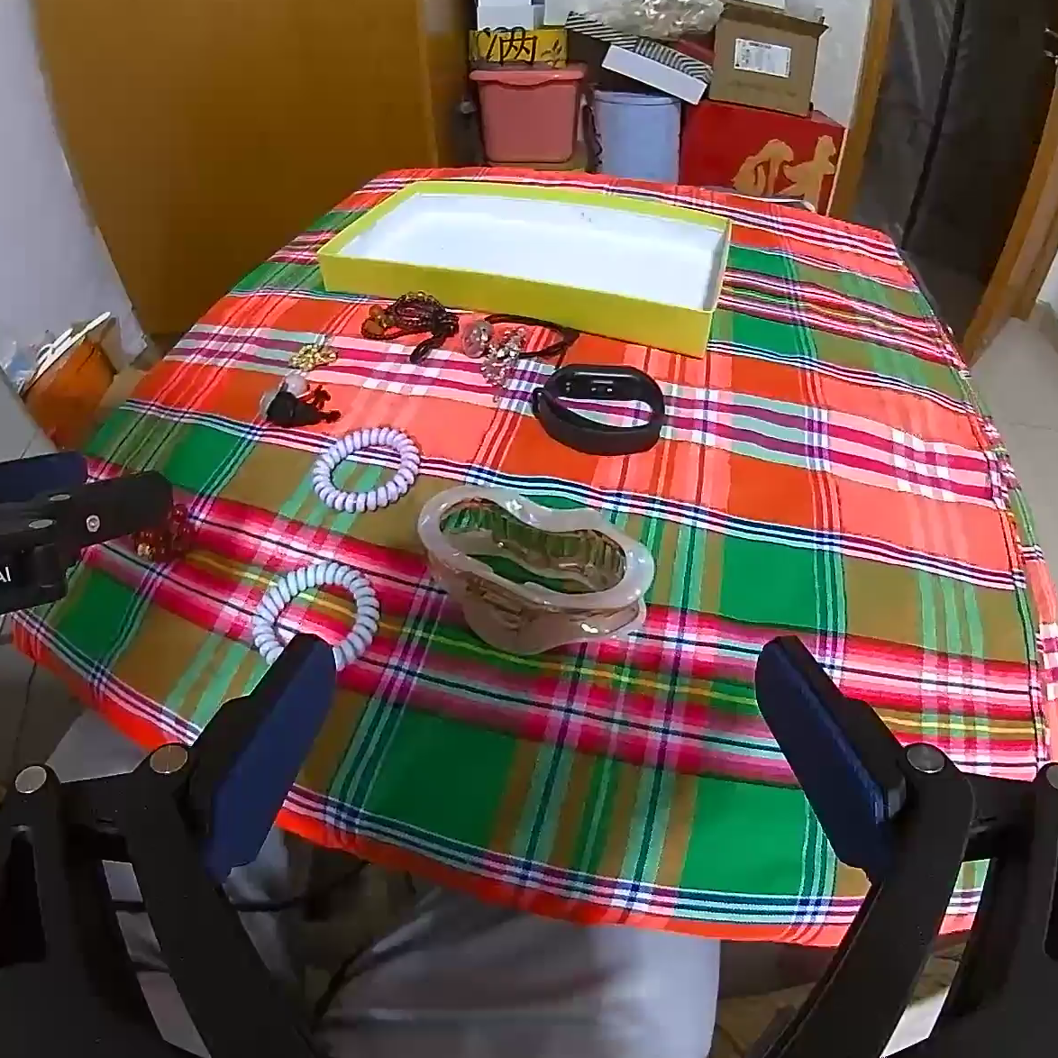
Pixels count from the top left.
The black wristband located at x=606, y=384 is roughly 2.7 inches across.
Depth-wise, of the yellow box located at x=616, y=315 and the pink bin, the nearer is the yellow box.
